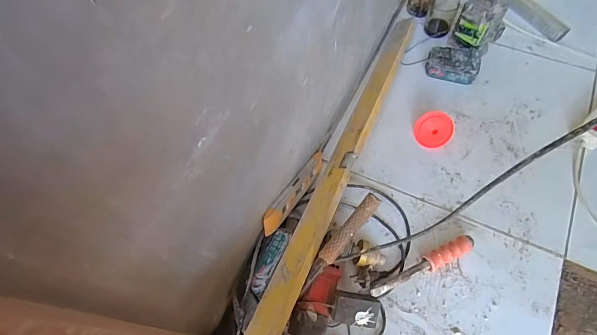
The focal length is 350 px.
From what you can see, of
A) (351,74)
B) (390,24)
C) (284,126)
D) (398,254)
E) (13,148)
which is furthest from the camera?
(390,24)

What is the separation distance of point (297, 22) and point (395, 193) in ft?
1.372

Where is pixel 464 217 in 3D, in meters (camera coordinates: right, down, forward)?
(0.326, 0.099, 0.686)

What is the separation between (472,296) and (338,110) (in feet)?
1.470

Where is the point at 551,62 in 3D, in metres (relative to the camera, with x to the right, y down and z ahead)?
(0.626, -0.261, 0.865)

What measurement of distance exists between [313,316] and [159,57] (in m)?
0.449

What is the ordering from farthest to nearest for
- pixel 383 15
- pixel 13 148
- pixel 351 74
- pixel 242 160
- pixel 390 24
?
1. pixel 390 24
2. pixel 383 15
3. pixel 351 74
4. pixel 242 160
5. pixel 13 148

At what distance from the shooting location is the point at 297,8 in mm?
417

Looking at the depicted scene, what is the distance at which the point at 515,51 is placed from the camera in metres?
0.886

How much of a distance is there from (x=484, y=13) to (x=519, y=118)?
252 millimetres

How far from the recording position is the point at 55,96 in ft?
0.625

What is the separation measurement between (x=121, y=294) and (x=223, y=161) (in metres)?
0.162

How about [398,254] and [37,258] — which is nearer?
[37,258]

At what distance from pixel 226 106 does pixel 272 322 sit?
324 millimetres

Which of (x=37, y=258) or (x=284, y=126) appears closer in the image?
(x=37, y=258)

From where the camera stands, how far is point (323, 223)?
1.937 feet

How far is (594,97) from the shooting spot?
31.86 inches

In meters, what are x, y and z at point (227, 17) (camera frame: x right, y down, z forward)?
(-0.060, -0.128, 0.306)

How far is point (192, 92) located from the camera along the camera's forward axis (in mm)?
301

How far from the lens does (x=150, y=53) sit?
0.791 ft

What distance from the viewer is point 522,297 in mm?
606

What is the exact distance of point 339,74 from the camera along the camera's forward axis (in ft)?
2.219

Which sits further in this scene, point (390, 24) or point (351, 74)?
point (390, 24)
